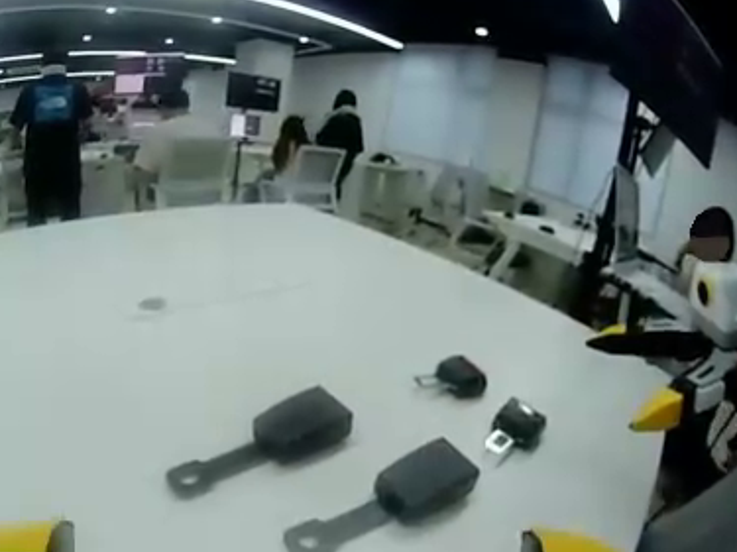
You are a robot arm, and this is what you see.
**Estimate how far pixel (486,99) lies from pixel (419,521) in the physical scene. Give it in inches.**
194.8 inches

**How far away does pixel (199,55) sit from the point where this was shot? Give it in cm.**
512.6 centimeters

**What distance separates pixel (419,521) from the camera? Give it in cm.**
26.4 centimeters

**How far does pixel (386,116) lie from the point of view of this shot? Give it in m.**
5.358 meters

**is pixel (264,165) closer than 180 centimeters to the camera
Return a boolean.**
false

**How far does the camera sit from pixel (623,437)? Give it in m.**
0.421 meters

